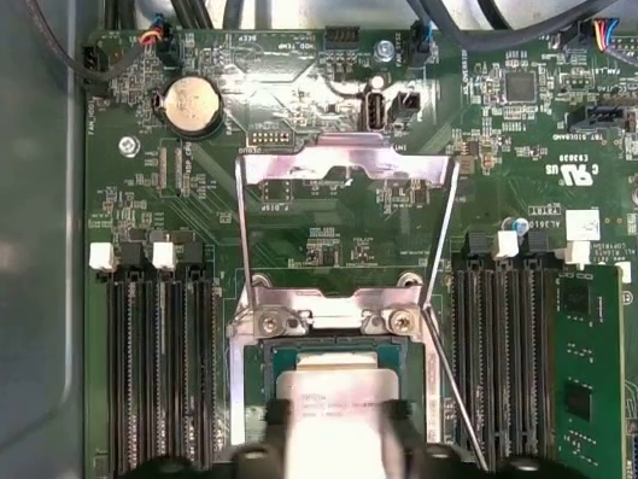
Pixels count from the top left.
How far away from the viewer does the spot at pixel column 540, row 212 sit? (in inches) Reply in plain English.
Answer:
Close to 7.1 in.
Estimate how far from the lens the spot at pixel column 575, row 44 is. (in inches) Reply in plain English.
Answer:
The spot at pixel column 575, row 44 sits about 7.1 in away.
Quick one: depth of the spot at pixel column 349, row 174? (in inches) Reply in plain English.
Answer:
I'd say 7.0 in.
